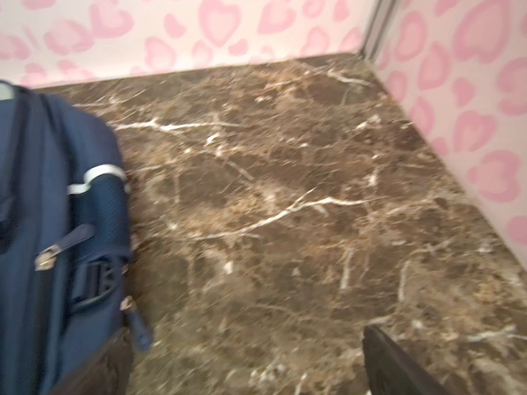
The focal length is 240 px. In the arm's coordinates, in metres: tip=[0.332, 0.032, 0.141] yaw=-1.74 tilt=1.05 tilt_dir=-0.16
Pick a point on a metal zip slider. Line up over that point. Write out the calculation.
Metal zip slider: pixel (82, 233)
Going straight down, the gripper lands at: (247, 342)
Offset right in the picture ≈ -0.143 m
Offset up in the picture ≈ 0.076 m
Picture right, in the arm's axes = (cos(yaw), sin(yaw)) = (cos(-1.74), sin(-1.74)) = (-0.168, -0.986)
Picture up, in the arm's axes = (-sin(yaw), cos(yaw)) = (0.986, -0.168)
Move = offset right · picture right + offset up · picture up = -0.143 · (-0.168, -0.986) + 0.076 · (0.986, -0.168) = (0.099, 0.128) m
Goal = tip + move = (0.332, 0.032) + (0.099, 0.128) = (0.431, 0.160) m
Distance to move = √(0.099² + 0.128²) = 0.162 m
Already lined up (within 0.02 m)? 0.162 ≥ 0.02, so no
